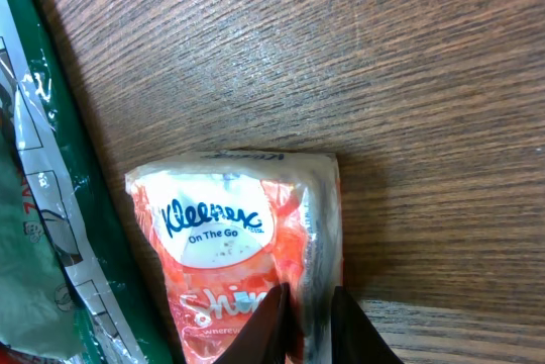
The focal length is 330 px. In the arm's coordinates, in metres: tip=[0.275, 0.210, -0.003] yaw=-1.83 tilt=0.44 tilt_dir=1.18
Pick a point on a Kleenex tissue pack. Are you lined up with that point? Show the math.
Kleenex tissue pack: at (232, 239)
Going straight down, the gripper lands at: (308, 301)
Gap right in the picture ≈ -0.016 m
Gap up in the picture ≈ 0.023 m
Picture right, in the arm's axes = (cos(yaw), sin(yaw)) = (cos(-1.83), sin(-1.83)) = (-0.256, -0.967)
Picture up, in the arm's axes = (-sin(yaw), cos(yaw)) = (0.967, -0.256)
Move = gap right · picture right + gap up · picture up = -0.016 · (-0.256, -0.967) + 0.023 · (0.967, -0.256) = (0.026, 0.010) m
Goal = tip + move = (0.275, 0.210) + (0.026, 0.010) = (0.301, 0.220) m
Length of the move = √(0.026² + 0.010²) = 0.028 m
Lined up (within 0.02 m)? 0.028 ≥ 0.02, so no
